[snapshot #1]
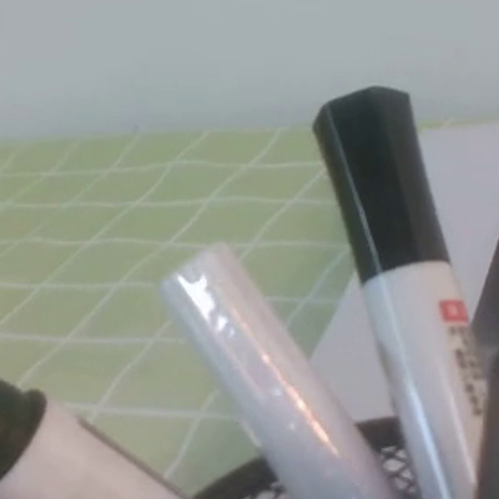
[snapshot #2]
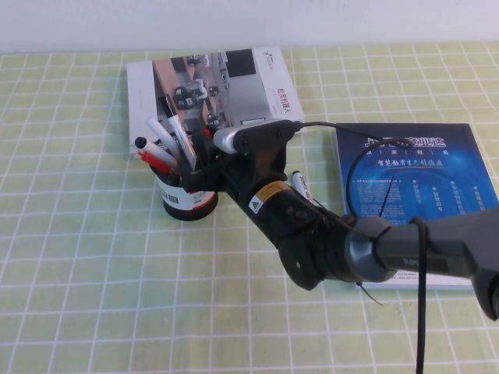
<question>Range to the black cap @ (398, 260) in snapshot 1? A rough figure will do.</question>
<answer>16 cm.</answer>
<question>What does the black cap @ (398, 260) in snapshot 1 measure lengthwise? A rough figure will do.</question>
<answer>3 cm.</answer>
